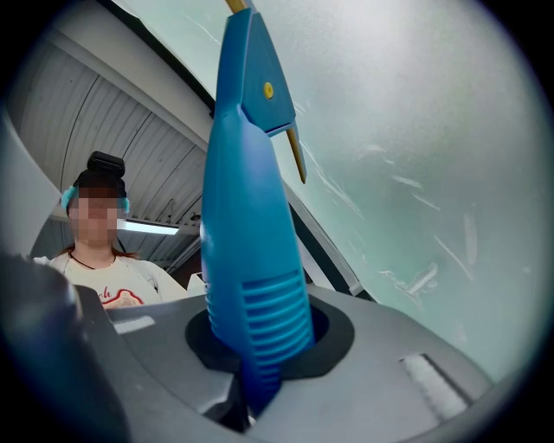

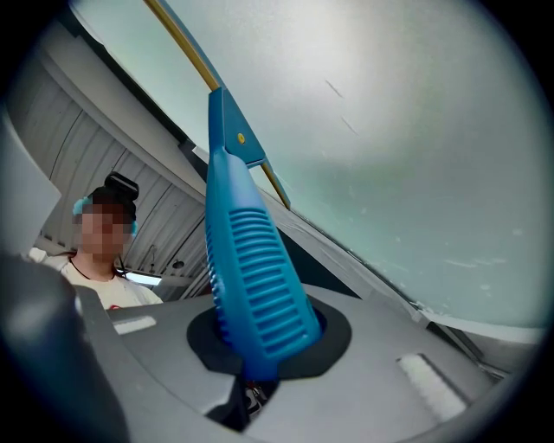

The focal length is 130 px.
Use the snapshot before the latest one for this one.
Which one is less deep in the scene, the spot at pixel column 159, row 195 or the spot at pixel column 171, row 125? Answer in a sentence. The nearer to the camera, of the spot at pixel column 159, row 195 and the spot at pixel column 171, row 125, is the spot at pixel column 171, row 125.
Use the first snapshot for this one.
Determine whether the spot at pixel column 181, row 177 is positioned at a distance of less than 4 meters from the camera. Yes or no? Yes.
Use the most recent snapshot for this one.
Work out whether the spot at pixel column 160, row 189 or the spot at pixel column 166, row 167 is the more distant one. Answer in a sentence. In terms of distance to the camera, between the spot at pixel column 160, row 189 and the spot at pixel column 166, row 167 the larger belongs to the spot at pixel column 160, row 189.
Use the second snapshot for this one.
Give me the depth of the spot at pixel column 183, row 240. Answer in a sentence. The spot at pixel column 183, row 240 is at a depth of 1.99 meters.
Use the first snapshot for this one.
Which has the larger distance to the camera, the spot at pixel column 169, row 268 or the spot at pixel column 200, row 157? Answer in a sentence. Ranking the spot at pixel column 169, row 268 and the spot at pixel column 200, row 157 by depth, the farther comes out as the spot at pixel column 169, row 268.
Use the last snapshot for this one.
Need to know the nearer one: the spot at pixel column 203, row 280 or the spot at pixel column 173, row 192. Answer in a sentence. Checking the spot at pixel column 203, row 280 against the spot at pixel column 173, row 192, the one with less depth is the spot at pixel column 173, row 192.
